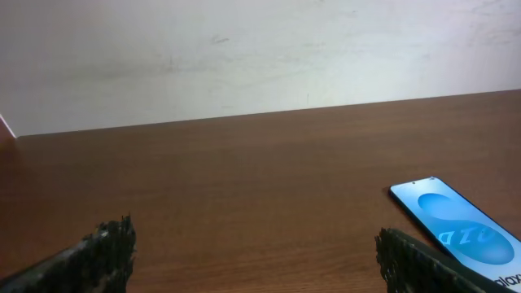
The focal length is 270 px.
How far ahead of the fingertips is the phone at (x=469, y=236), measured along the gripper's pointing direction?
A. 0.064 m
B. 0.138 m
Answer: B
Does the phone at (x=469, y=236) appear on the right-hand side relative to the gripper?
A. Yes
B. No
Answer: A
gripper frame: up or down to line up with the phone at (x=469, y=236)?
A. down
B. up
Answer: A
